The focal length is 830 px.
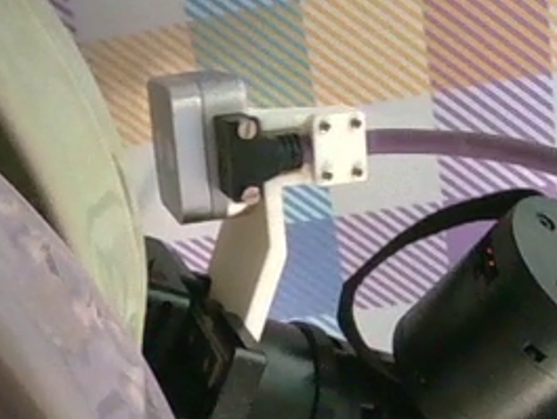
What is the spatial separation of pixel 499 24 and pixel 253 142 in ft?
1.487

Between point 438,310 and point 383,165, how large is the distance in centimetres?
43.5

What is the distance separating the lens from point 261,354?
22.6cm

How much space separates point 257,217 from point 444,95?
0.445 metres

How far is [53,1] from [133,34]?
6.8 cm

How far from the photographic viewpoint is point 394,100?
26.17 inches

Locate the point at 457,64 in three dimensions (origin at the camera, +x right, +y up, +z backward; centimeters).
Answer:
(13.3, 10.7, -65.3)

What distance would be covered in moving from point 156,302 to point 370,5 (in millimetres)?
454

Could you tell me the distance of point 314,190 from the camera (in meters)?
0.693

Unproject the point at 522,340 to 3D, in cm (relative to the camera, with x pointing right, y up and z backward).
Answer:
(6.7, -3.6, -23.2)

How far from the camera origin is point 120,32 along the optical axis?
2.170 ft

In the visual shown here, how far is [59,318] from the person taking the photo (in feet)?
0.236

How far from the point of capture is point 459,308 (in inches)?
9.67

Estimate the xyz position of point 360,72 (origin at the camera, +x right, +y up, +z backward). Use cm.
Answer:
(6.1, 10.3, -66.0)

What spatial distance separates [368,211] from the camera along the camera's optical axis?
0.694 meters

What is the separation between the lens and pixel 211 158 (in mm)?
239

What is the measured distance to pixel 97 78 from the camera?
0.672 meters
